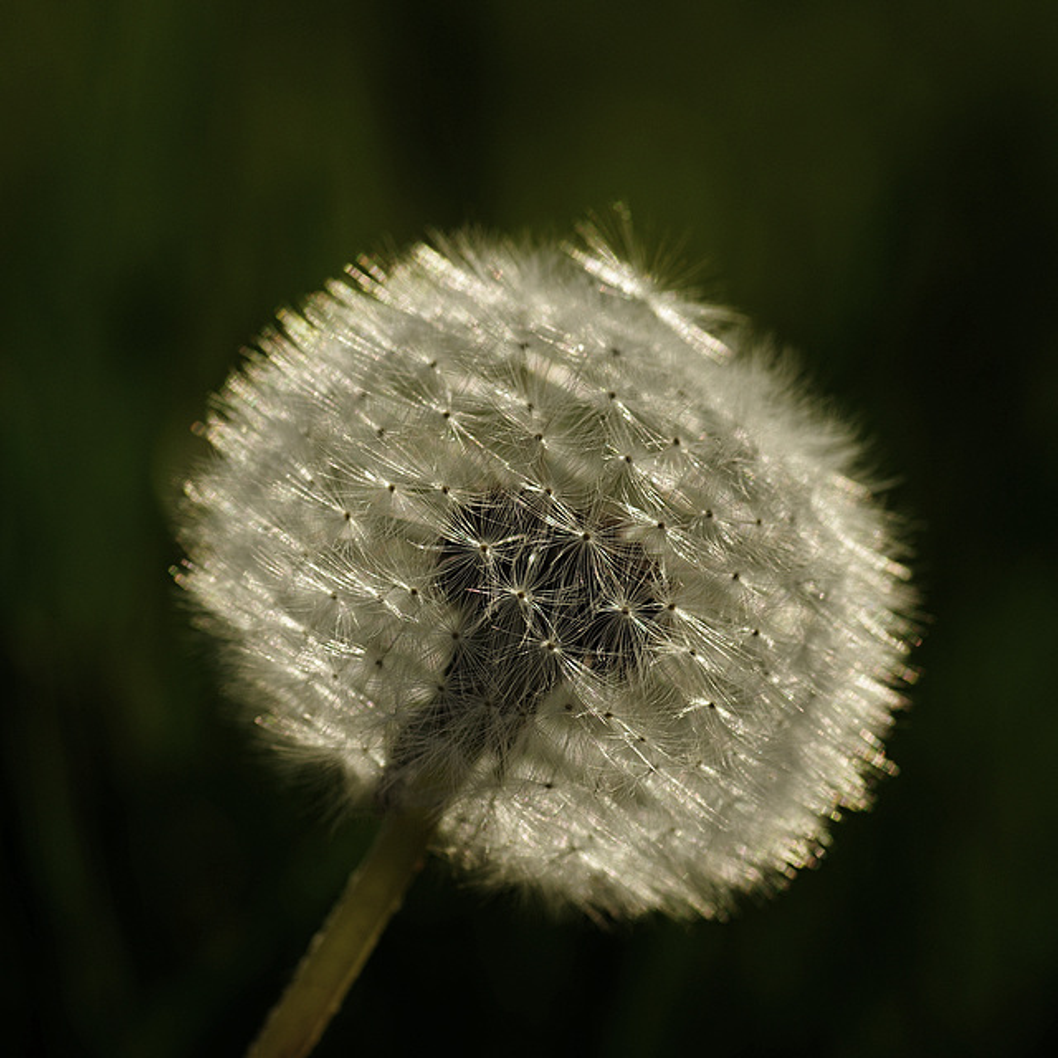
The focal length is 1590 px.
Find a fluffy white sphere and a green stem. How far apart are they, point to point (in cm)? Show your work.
Fluffy white sphere: at (552, 576), depth ≈ 9.0 cm
Green stem: at (346, 939), depth ≈ 9.2 cm
Offset in the image plane ≈ 2.4 cm
Depth offset = 9.2 - 9.0 = 0.2 cm
Total distance = √(offset in the image plane² + depth offset²) = √(2.4² + 0.2²) = 2.4 cm
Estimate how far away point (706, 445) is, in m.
0.095
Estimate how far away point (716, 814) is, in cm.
9.4
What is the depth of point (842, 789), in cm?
10.0
